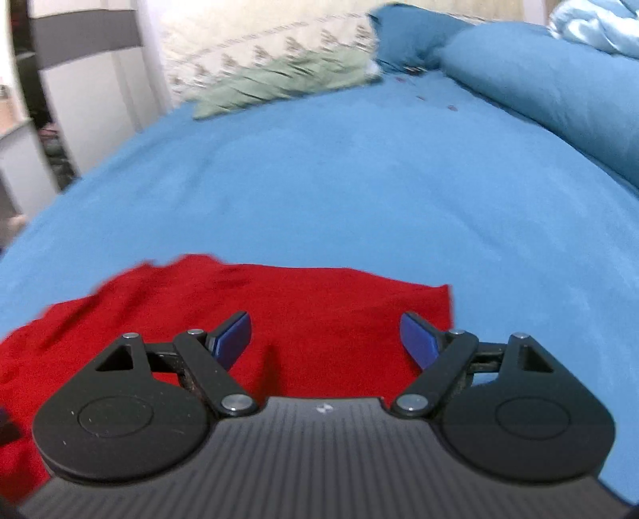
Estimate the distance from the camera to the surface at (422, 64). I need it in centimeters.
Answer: 97.2 cm
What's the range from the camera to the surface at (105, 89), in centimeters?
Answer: 106.8 cm
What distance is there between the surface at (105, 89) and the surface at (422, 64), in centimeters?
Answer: 160.3 cm
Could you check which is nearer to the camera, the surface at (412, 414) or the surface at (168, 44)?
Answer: the surface at (412, 414)
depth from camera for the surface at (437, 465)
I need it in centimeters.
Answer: 4.3 cm
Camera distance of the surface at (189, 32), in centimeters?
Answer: 96.0 cm
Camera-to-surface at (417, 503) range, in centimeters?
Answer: 3.5 cm
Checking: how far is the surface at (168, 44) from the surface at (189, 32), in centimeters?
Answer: 11.7 cm
